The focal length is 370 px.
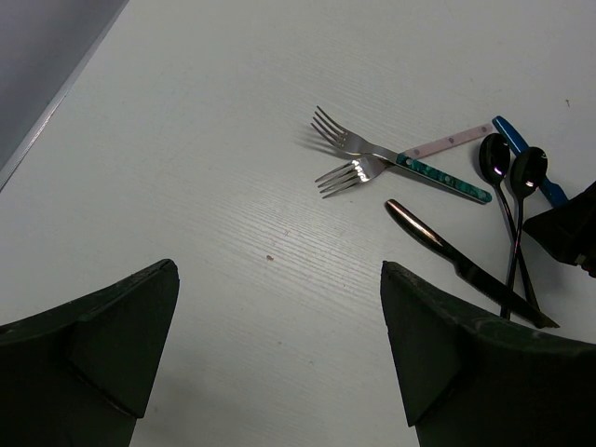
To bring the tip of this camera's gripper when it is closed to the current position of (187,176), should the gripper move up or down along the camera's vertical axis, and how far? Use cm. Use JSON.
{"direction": "up", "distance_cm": 6.6}

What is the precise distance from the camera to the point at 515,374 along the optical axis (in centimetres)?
5.8

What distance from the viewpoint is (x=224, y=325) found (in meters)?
0.33

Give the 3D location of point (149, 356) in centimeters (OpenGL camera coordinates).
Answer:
(-4.7, -4.3, -12.1)

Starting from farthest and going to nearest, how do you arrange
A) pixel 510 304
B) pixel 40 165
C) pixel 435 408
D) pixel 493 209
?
pixel 493 209
pixel 510 304
pixel 40 165
pixel 435 408

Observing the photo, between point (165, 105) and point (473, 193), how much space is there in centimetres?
33.2

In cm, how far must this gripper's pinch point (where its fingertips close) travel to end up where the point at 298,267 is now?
20.6

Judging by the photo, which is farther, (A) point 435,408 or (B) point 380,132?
(B) point 380,132

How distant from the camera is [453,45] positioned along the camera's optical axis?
43.2 centimetres

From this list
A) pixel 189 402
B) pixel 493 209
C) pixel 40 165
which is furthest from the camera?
pixel 493 209

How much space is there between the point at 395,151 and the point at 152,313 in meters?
0.33

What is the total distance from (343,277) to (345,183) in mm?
95

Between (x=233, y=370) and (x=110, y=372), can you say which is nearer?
(x=110, y=372)

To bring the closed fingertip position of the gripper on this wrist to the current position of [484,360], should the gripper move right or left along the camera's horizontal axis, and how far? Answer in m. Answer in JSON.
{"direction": "right", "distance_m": 0.042}

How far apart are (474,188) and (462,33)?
0.20m

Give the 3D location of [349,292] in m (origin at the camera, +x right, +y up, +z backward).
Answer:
(0.057, -0.064, -0.355)

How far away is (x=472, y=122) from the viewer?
16.25 inches

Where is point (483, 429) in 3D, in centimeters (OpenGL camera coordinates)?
(3.8, -4.0, -7.2)

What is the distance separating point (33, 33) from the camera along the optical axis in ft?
1.14

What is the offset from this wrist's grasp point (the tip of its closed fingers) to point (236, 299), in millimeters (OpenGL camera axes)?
(-46, -50, -191)

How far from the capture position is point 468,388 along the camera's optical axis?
0.244 feet

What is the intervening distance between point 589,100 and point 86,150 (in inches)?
22.60

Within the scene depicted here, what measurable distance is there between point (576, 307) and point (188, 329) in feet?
1.31

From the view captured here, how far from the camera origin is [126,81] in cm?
37.0

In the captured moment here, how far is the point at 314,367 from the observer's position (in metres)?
0.34

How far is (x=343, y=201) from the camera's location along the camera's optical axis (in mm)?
373

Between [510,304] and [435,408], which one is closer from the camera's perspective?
[435,408]
